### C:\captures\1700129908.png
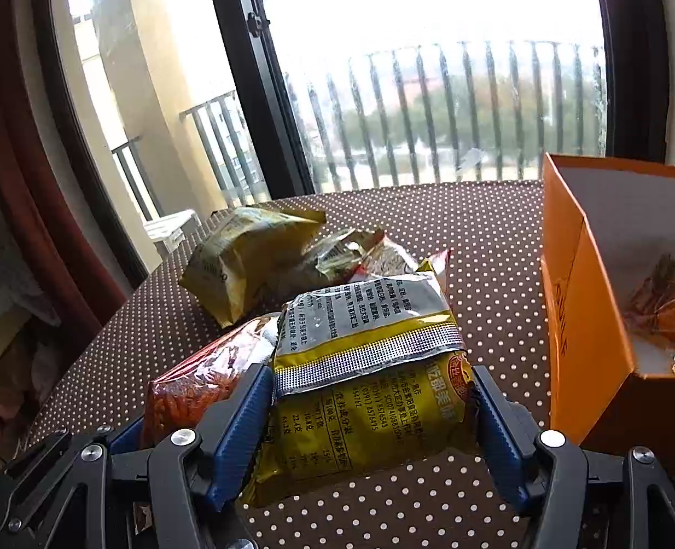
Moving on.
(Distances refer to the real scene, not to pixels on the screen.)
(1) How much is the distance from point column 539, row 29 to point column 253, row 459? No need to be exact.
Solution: roughly 0.74 meters
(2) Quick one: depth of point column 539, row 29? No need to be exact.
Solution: roughly 0.43 meters
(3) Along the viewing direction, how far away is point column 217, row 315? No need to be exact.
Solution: roughly 0.32 meters
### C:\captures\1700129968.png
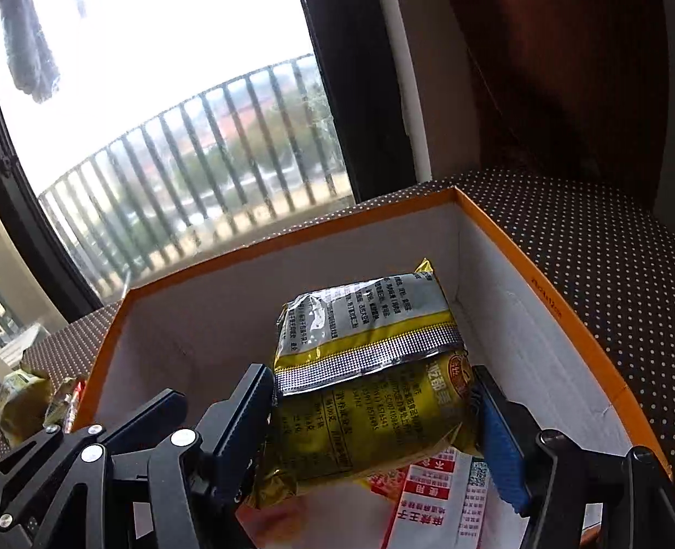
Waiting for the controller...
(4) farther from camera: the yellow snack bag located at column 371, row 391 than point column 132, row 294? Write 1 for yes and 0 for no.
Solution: 0
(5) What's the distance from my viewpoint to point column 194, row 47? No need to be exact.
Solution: roughly 0.47 meters
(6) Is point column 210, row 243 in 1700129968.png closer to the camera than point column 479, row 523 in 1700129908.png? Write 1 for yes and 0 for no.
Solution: 0
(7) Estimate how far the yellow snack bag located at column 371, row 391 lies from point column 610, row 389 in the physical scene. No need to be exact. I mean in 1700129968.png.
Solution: roughly 0.10 meters
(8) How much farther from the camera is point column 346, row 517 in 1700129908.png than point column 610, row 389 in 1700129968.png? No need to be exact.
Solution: 0.07 meters
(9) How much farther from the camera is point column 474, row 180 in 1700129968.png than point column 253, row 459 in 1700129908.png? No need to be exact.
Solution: 0.37 meters
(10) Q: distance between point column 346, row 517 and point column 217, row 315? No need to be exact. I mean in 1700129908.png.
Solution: roughly 0.22 meters
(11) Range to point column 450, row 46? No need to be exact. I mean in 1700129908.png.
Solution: roughly 0.51 meters
